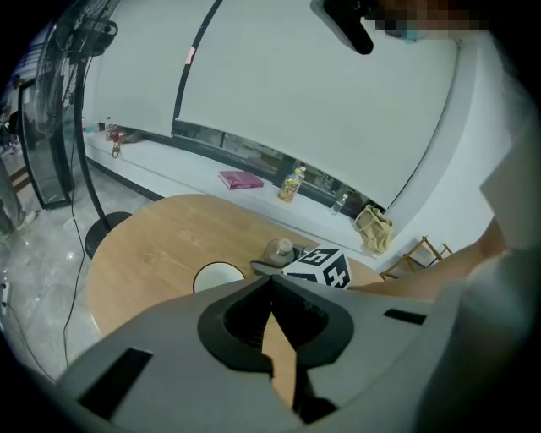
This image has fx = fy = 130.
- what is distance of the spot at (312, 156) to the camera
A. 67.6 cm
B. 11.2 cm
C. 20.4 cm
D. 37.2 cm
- A
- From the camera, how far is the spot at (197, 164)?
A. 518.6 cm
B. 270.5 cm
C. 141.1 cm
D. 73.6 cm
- D
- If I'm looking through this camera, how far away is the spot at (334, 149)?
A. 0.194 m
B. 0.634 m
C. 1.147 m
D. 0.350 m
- B
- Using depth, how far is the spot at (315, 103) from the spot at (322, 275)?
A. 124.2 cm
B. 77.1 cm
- B
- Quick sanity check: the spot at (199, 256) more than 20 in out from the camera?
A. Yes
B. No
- B
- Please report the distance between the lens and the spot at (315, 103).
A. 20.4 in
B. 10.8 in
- A
